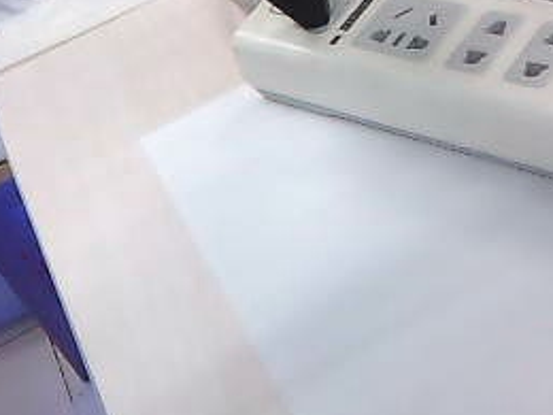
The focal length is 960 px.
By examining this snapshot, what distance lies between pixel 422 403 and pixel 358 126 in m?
0.133

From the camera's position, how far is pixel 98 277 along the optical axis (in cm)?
39.1

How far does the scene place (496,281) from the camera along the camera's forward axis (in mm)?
343

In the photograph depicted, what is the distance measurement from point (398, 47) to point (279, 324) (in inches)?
4.63

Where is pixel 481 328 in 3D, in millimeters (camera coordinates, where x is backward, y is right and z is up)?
(-332, 67, -40)

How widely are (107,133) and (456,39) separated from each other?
16.8 cm

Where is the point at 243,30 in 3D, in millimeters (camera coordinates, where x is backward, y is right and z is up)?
(-418, -14, 76)

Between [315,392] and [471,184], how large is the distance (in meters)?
0.102

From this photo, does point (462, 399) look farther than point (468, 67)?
No

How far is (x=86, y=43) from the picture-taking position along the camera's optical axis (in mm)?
505

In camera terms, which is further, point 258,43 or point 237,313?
point 258,43

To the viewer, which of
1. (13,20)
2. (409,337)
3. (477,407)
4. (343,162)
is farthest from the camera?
(13,20)

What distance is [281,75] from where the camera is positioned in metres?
0.415

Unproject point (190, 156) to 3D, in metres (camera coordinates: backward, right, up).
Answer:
(-0.426, -0.038, 0.023)

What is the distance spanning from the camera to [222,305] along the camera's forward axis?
0.366 metres

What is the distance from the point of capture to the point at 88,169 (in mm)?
438

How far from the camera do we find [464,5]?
388 mm

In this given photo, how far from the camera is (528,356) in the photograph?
322mm

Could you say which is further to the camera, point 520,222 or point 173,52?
point 173,52

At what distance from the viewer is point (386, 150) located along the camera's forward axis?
397mm

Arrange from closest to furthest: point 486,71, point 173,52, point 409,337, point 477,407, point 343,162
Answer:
point 477,407
point 409,337
point 486,71
point 343,162
point 173,52

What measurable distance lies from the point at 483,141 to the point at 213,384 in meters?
0.134

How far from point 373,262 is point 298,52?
96 mm
